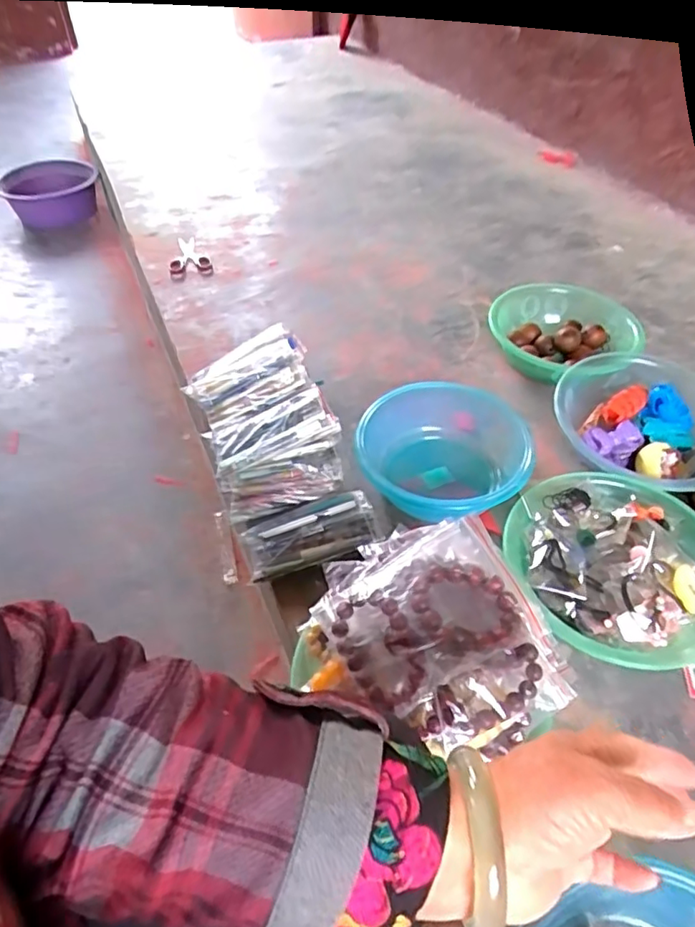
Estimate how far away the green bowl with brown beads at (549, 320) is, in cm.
93.1
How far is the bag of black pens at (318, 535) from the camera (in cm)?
69.8
